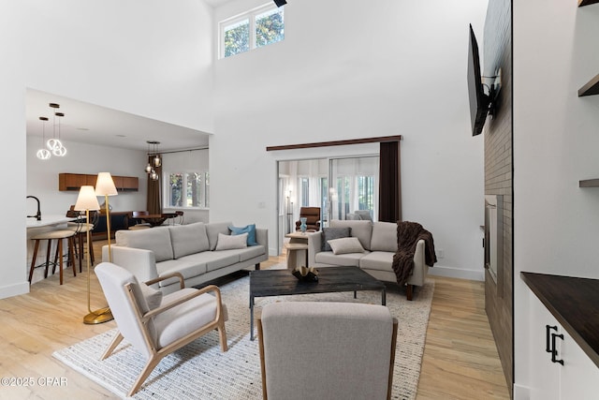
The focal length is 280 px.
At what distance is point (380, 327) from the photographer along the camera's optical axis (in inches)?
48.3

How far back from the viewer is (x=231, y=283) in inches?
167

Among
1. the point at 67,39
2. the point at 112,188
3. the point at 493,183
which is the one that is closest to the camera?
the point at 493,183

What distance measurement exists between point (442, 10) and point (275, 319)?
5521mm

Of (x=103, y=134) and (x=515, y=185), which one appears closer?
(x=515, y=185)

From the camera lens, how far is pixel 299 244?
4699mm

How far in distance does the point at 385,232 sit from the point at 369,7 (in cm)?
412

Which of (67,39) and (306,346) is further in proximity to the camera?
(67,39)

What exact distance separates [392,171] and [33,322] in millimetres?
5142

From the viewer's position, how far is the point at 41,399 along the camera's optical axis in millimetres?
1858

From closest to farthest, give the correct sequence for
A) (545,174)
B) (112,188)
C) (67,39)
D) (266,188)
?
(545,174), (112,188), (67,39), (266,188)

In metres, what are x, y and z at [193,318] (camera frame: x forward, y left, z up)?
(2.23, 0.83, -0.93)

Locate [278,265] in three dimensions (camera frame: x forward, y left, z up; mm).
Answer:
(5270, 390, -1212)

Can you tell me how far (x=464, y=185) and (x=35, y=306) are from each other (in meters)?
6.04

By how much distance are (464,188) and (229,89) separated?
542cm

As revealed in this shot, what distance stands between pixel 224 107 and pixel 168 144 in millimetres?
2649

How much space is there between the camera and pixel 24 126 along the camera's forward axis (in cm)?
392

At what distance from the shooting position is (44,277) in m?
4.43

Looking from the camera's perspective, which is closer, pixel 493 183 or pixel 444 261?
pixel 493 183

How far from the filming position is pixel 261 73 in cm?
638

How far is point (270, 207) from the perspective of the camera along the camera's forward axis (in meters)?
6.29

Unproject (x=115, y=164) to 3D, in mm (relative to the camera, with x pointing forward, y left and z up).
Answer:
(8898, 5746, 1111)

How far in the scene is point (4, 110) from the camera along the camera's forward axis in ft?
12.1
